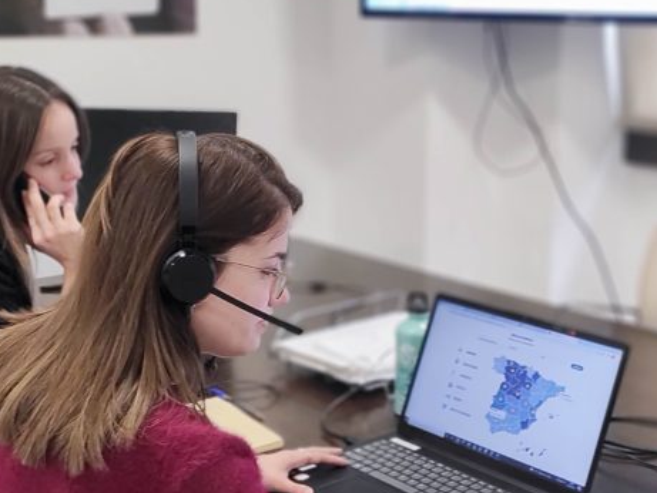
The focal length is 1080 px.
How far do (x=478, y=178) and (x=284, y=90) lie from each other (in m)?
0.68

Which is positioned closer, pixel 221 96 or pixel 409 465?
pixel 409 465

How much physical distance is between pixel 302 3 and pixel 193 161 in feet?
8.16

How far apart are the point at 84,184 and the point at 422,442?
0.84m

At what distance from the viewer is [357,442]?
5.41 ft

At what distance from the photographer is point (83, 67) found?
298 centimetres

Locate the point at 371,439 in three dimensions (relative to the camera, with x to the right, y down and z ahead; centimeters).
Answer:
(6, 29, 165)

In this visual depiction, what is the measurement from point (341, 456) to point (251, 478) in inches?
19.6

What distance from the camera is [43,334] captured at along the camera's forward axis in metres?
1.12

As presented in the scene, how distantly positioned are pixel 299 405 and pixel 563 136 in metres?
1.80

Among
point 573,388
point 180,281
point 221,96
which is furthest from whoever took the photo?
point 221,96

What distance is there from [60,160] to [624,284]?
219cm

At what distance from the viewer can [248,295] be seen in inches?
45.3

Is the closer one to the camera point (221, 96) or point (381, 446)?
point (381, 446)

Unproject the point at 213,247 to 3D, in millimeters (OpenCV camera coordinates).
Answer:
(-119, 0, 1114)

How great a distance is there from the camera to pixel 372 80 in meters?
3.49

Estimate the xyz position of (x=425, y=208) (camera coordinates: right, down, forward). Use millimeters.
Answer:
(307, -120, 3427)

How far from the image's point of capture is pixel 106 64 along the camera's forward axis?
3018 mm

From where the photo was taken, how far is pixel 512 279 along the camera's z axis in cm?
350

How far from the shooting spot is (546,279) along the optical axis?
135 inches

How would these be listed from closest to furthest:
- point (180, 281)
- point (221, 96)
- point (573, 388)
point (180, 281)
point (573, 388)
point (221, 96)

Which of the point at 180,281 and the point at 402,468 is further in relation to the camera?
the point at 402,468

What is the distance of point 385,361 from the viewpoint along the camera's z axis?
1897 mm
